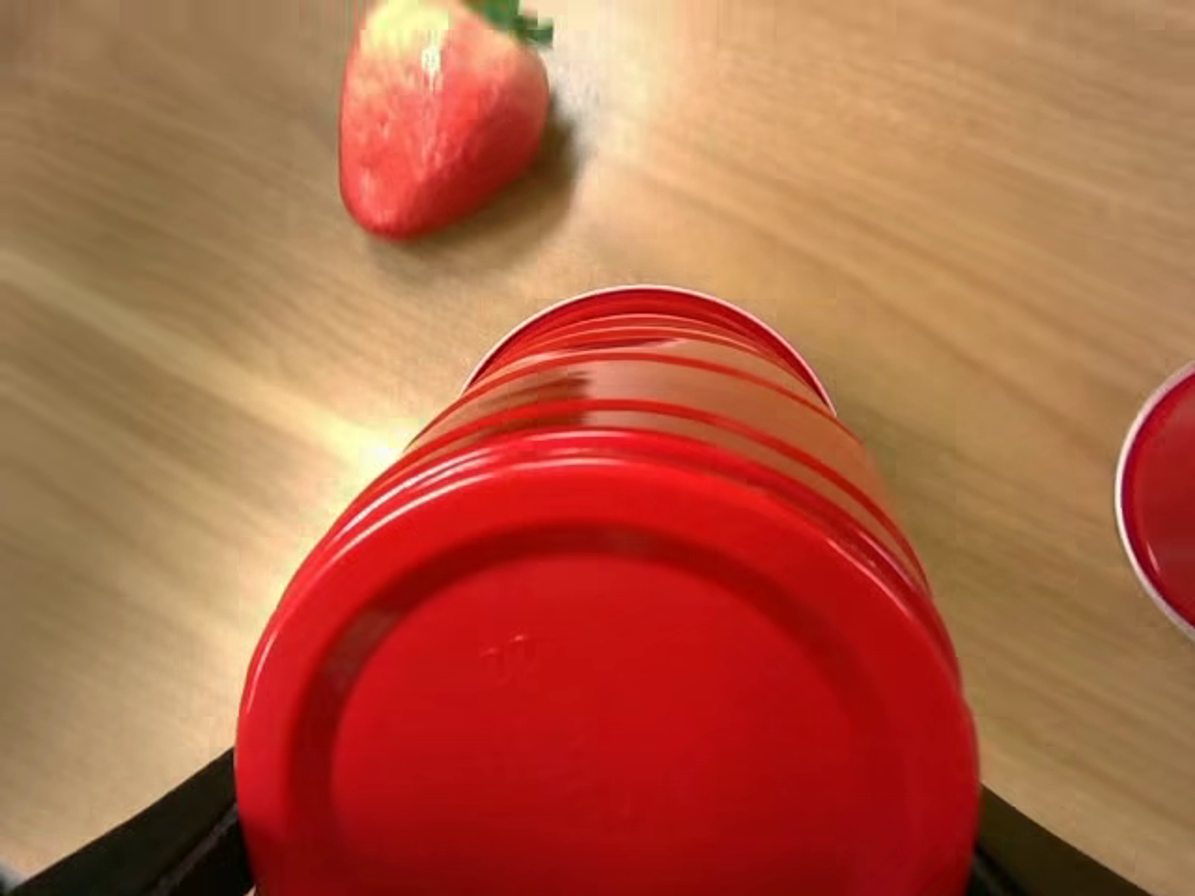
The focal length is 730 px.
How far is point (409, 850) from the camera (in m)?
0.07
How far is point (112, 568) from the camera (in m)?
0.25
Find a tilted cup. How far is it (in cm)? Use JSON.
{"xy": [617, 693], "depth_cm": 5.9}
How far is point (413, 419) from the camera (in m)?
0.24
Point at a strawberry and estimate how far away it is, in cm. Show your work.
Location: (439, 112)
Endpoints: (340, 119), (548, 119)
Apparent size = 548 - 340 = 208 px
True size ≈ 6.2 cm
Distance from the camera = focal length · true size / apparent size = 730 · 6.2 / 208 = 21.8 cm
